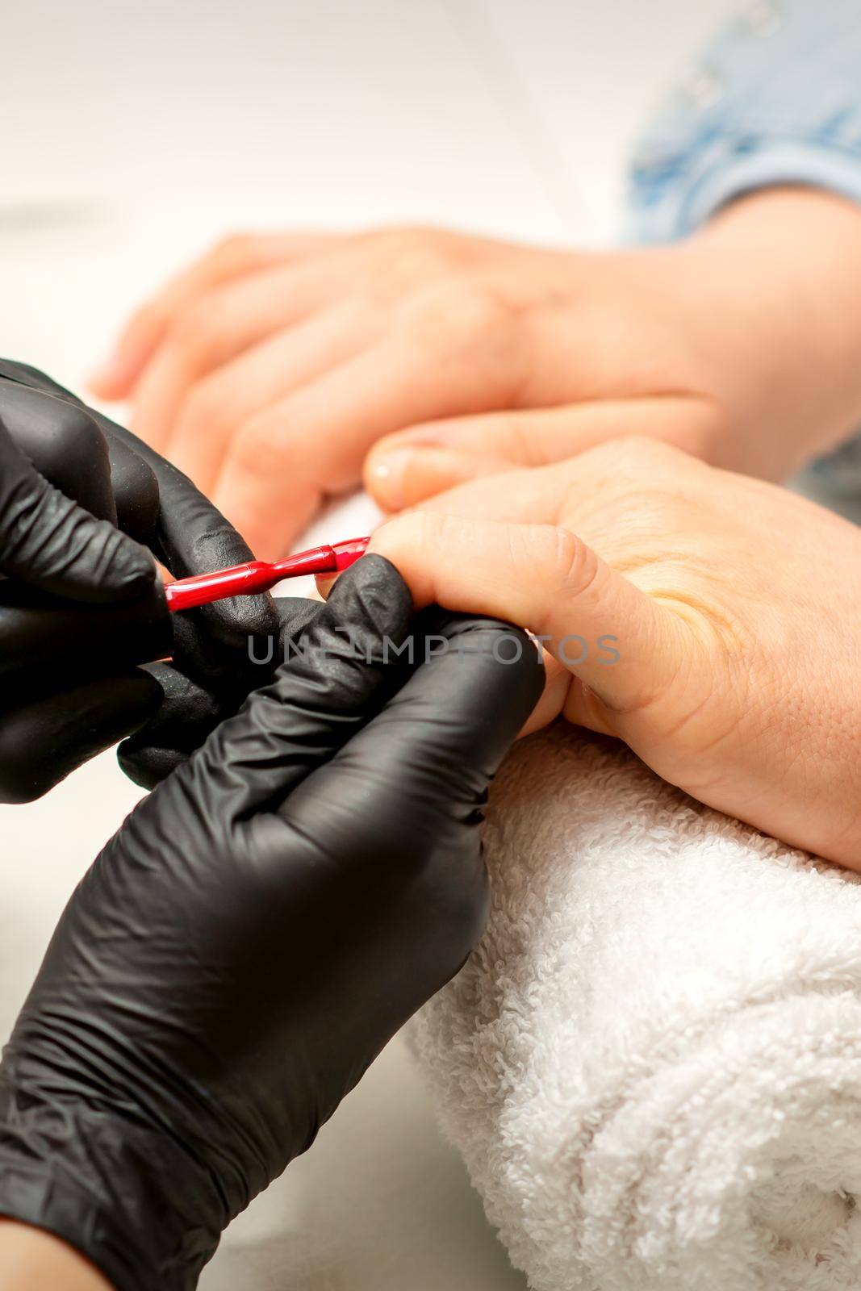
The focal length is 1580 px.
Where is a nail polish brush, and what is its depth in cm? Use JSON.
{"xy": [262, 574], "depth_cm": 33.1}
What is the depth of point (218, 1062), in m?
0.299
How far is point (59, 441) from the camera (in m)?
0.318
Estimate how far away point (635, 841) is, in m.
0.331
